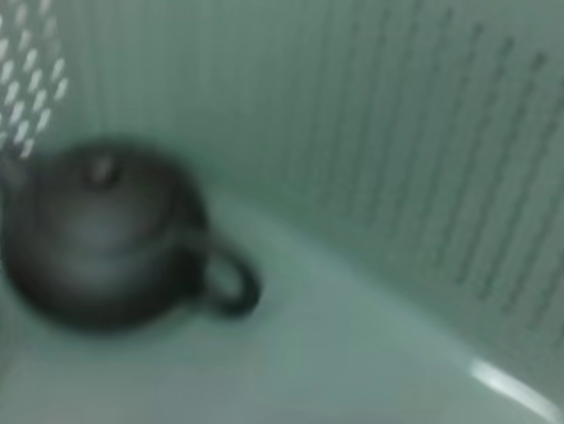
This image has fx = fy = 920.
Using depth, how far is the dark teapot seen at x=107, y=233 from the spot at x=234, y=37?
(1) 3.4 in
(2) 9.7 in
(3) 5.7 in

1

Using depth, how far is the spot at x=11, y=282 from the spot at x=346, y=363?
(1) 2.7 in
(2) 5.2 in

2

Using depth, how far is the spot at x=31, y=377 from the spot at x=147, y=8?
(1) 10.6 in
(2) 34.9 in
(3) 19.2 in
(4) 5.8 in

4

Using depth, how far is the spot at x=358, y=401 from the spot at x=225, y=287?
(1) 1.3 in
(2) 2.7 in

2

